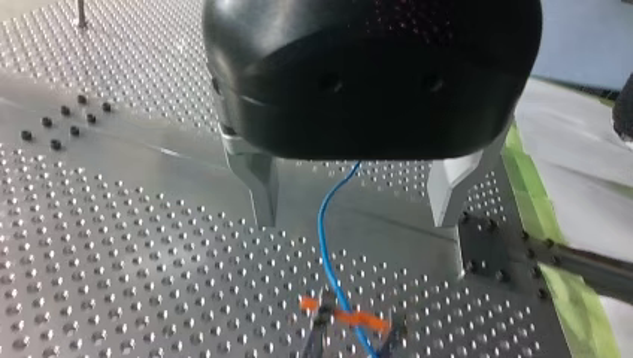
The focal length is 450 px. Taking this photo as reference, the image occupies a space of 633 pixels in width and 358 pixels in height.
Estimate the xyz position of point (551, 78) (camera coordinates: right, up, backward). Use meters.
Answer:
(0.541, 0.270, -1.071)

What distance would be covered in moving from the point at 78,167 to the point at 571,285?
0.50 m

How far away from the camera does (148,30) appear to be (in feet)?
2.37

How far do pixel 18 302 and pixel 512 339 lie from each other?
15.12 inches

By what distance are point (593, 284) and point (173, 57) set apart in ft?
2.02

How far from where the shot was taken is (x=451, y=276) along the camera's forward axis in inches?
17.25

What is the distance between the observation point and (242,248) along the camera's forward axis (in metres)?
0.41

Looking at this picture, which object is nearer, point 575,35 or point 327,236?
point 327,236

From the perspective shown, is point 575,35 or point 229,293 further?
point 575,35

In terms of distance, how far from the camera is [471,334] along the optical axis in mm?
384

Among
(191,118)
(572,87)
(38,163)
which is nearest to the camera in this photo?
(38,163)

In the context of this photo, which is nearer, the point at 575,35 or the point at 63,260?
the point at 63,260

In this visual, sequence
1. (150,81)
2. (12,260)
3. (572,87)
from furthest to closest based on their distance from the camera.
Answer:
(572,87)
(150,81)
(12,260)

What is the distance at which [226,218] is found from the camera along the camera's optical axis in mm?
425

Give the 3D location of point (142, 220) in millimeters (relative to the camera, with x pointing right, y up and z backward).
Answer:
(-157, -24, -398)

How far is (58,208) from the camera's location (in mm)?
385

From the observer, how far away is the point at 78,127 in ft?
1.58

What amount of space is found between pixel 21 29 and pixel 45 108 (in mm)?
217

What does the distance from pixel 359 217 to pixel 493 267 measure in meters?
0.14

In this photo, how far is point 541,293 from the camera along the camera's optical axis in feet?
1.46

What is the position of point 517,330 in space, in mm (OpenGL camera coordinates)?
(173, -121, -402)

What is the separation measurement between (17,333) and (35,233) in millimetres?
93

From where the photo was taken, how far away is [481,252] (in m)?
0.47
